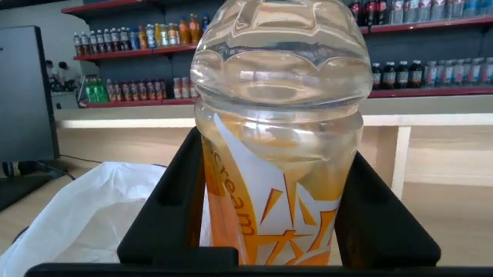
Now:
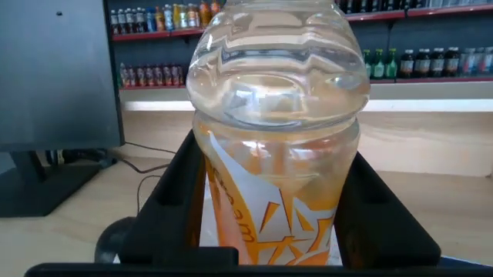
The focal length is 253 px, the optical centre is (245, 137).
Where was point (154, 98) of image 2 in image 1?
[86, 116]
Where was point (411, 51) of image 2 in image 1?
[378, 64]
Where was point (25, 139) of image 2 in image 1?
out of view
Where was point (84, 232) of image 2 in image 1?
[11, 234]
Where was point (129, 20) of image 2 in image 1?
[114, 39]
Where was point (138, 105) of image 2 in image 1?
[71, 123]
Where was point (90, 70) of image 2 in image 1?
[26, 94]
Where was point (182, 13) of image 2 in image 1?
[163, 32]
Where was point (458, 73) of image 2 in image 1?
[423, 84]
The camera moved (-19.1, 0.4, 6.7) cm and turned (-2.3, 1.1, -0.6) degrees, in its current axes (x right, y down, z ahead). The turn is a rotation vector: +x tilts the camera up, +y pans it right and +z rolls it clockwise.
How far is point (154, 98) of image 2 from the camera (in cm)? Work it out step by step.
Match in image 1: (86, 116)
Lens distortion: small
With the camera's turn undone = (86, 116) rotated by (2.3, -1.1, 0.6) degrees = (79, 104)
Parallax in x = 79 - 154 = -75 px
Pixels from centre = 79 - 245 = -166 px
Depth = (focal length * move right - pixels from centre * move ahead) / parallax = (253 * (-19.1) - (-166) * 6.7) / (-75) = (-4832.3 - (-1112.2)) / (-75) = -3720.1 / (-75) = 49.6 cm
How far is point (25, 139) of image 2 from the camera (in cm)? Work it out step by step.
Match in image 1: out of view, so can't triangulate
Depth ≈ 47.4 cm
